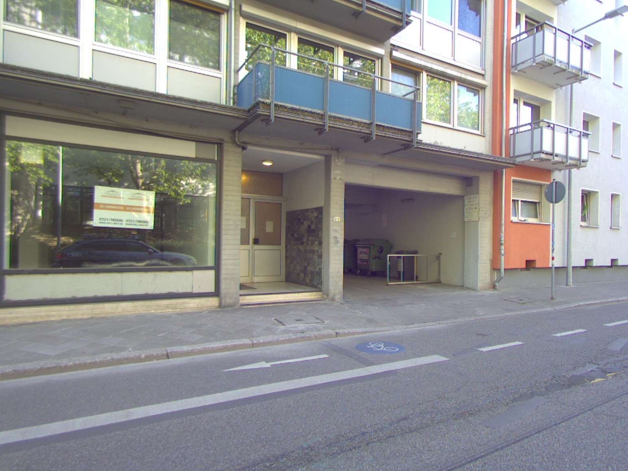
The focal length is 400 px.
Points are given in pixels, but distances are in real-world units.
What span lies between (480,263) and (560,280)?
14.3 ft

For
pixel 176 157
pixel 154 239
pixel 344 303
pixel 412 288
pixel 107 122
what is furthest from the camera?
pixel 154 239

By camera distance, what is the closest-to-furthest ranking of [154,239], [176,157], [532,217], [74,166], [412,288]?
1. [176,157]
2. [412,288]
3. [74,166]
4. [532,217]
5. [154,239]

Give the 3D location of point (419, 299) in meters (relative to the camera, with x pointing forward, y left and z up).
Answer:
(9.79, -2.64, -1.53)

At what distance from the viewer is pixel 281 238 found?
11.6 metres

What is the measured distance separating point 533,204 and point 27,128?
1425 centimetres

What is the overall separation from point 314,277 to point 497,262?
599 cm

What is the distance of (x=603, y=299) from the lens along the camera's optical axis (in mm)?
10775

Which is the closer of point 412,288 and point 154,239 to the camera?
point 412,288

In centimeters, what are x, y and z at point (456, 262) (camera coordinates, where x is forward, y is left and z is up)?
(1280, -465, -86)

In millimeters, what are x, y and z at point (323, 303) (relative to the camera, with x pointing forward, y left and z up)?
(8781, -211, -1443)

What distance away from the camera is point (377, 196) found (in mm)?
16510

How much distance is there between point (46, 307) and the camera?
692cm

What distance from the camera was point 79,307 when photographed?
711 cm

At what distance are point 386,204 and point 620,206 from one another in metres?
9.59

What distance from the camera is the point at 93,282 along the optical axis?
726cm

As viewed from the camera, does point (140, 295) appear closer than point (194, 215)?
Yes

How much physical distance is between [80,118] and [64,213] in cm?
1398

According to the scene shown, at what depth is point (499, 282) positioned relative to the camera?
40.9ft

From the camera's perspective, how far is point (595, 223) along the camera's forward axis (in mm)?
14853

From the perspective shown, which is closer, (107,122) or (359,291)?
(107,122)

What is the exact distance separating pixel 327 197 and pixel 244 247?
300 centimetres

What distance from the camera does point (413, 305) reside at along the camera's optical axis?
9.06 meters
